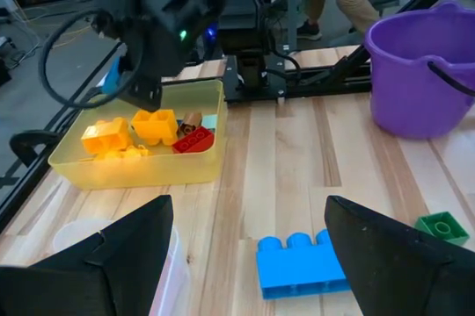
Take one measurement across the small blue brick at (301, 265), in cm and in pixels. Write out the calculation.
Real size ≈ 6.1 cm
Endpoints: (298, 232), (305, 294)
Size in the image = √((305 - 298)² + (294 - 232)²) = 62 px
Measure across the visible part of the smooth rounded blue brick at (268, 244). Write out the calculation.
Real size ≈ 2.6 cm
Endpoints: (258, 244), (281, 244)
Size in the image = 281 - 258 = 23 px
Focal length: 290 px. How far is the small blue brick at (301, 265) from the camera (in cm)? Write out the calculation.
Distance = focal length × real size / size in the image = 290 × 6.1 / 62 = 28.5 cm
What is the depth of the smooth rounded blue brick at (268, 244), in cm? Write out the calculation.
Distance = focal length × real size / size in the image = 290 × 2.6 / 23 = 32.8 cm
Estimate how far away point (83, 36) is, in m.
3.89
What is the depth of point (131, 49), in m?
0.28
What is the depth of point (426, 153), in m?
0.39
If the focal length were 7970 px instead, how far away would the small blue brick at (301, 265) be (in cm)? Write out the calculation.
Distance = focal length × real size / size in the image = 7970 × 6.1 / 62 = 784.1 cm
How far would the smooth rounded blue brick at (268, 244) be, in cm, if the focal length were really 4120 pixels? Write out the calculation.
Distance = focal length × real size / size in the image = 4120 × 2.6 / 23 = 465.7 cm
